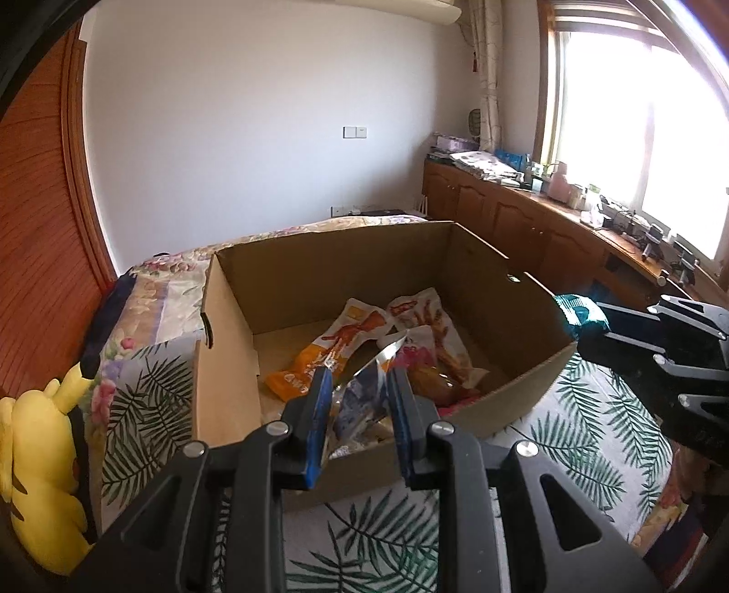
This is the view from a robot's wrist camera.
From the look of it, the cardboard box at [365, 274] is 35.1 centimeters from the camera.
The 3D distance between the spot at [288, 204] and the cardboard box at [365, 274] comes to 172.3 centimeters.
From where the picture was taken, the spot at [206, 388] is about 14.8 centimeters away.
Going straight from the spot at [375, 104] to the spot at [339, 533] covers 213.4 centimeters.
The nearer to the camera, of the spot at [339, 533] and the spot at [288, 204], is the spot at [339, 533].
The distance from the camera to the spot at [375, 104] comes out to 160.3 centimeters.
